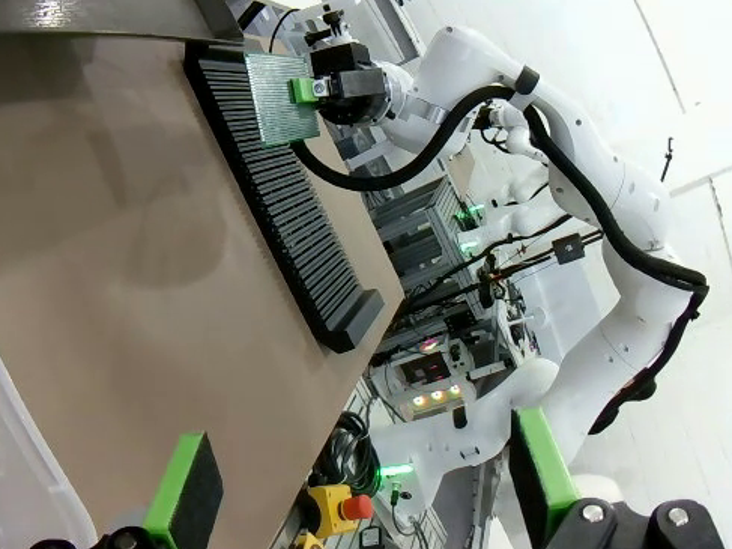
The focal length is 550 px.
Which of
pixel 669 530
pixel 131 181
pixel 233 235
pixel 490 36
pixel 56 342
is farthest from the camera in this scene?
pixel 490 36

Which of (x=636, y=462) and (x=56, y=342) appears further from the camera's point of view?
(x=636, y=462)

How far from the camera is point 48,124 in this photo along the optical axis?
1.396 feet

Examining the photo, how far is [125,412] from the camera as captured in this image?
40.4 centimetres

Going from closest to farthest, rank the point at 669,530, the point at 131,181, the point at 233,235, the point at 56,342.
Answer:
1. the point at 669,530
2. the point at 56,342
3. the point at 131,181
4. the point at 233,235

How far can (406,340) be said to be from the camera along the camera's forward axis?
293.5cm

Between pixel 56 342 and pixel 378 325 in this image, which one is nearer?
pixel 56 342

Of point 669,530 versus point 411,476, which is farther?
point 411,476

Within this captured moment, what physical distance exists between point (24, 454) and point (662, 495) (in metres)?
3.603

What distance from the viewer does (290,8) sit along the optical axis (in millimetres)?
1180

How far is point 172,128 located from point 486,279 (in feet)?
6.873

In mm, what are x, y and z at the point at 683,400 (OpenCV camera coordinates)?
(2405, 945, 3569)

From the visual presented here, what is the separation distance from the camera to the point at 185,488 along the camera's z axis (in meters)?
0.111

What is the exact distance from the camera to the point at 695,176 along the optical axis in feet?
12.219

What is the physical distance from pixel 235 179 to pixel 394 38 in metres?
3.228

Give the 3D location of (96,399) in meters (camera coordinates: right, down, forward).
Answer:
(-0.210, 0.098, 0.383)

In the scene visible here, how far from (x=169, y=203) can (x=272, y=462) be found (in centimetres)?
29.8

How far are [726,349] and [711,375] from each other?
0.313 m

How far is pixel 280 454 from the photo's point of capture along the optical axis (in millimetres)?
573

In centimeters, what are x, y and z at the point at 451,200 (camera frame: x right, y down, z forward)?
(46.1, -39.5, 288.7)

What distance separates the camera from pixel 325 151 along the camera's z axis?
3.354 ft

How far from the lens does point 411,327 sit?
2.904 meters

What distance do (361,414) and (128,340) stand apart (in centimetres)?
66.6
